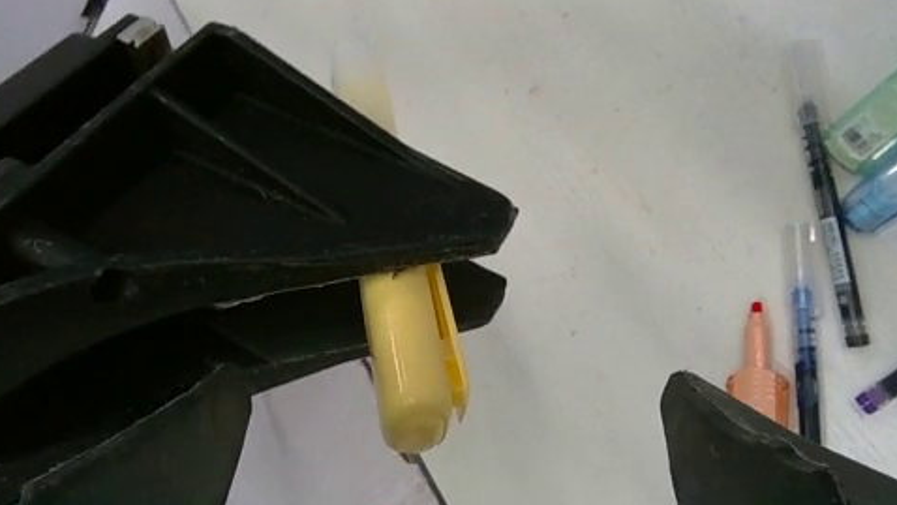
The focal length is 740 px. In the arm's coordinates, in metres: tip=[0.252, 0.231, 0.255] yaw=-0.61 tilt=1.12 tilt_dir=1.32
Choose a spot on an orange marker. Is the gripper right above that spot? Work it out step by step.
Orange marker: at (753, 383)
Going straight down, the gripper lands at: (453, 387)
Gap right in the image ≈ -0.005 m (measured parallel to the ground, though from here the point appears right of the landing spot)
Gap up in the image ≈ 0.003 m
Image right, in the arm's axes = (cos(yaw), sin(yaw)) = (cos(-0.61), sin(-0.61)) = (0.820, -0.573)
Image up, in the arm's axes = (-sin(yaw), cos(yaw)) = (0.573, 0.820)
Move = gap right * image right + gap up * image up = -0.005 * (0.820, -0.573) + 0.003 * (0.573, 0.820) = (-0.002, 0.005) m
New position = tip + move = (0.252, 0.231) + (-0.002, 0.005) = (0.250, 0.236) m
Distance to move = sqrt((-0.002)^2 + 0.005^2) = 0.005 m
Lined up (within 0.02 m)? 0.005 < 0.02, so yes
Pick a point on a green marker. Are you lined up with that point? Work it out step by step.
Green marker: at (862, 139)
Going straight down, the gripper lands at: (453, 387)
Gap right in the image ≈ 0.048 m
Gap up in the image ≈ 0.106 m
Image right, in the arm's axes = (cos(yaw), sin(yaw)) = (cos(-0.61), sin(-0.61)) = (0.820, -0.573)
Image up, in the arm's axes = (-sin(yaw), cos(yaw)) = (0.573, 0.820)
Move = gap right * image right + gap up * image up = 0.048 * (0.820, -0.573) + 0.106 * (0.573, 0.820) = (0.100, 0.059) m
New position = tip + move = (0.252, 0.231) + (0.100, 0.059) = (0.352, 0.290) m
Distance to move = sqrt(0.100^2 + 0.059^2) = 0.116 m
Lined up (within 0.02 m)? 0.116 >= 0.02, so no
